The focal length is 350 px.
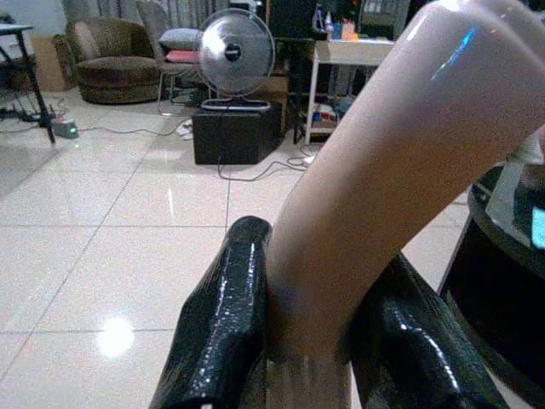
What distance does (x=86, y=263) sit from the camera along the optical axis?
1.15 meters

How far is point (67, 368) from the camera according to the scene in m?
0.84

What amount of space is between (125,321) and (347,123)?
1.05m

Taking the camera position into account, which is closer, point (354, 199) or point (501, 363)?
point (354, 199)

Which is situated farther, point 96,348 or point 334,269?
point 96,348

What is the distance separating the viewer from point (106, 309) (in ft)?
3.25

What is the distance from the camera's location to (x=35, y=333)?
36.04 inches

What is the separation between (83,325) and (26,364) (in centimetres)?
14.0

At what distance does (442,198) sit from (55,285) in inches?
48.93

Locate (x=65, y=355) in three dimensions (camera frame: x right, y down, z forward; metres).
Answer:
(-0.519, 0.390, 0.868)

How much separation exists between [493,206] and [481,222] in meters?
0.05

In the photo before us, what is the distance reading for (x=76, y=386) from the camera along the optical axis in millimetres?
804

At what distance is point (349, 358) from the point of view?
0.242ft

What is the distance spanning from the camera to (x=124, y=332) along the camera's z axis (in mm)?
930

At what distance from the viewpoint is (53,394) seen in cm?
78.9

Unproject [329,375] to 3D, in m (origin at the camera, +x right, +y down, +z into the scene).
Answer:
(0.012, 0.038, 0.075)

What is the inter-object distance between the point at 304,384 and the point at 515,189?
1.13 meters

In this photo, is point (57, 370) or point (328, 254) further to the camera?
point (57, 370)

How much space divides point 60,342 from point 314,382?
1046 millimetres

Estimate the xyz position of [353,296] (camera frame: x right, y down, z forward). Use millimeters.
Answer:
(15, 18, 63)

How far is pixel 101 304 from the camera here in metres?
1.01
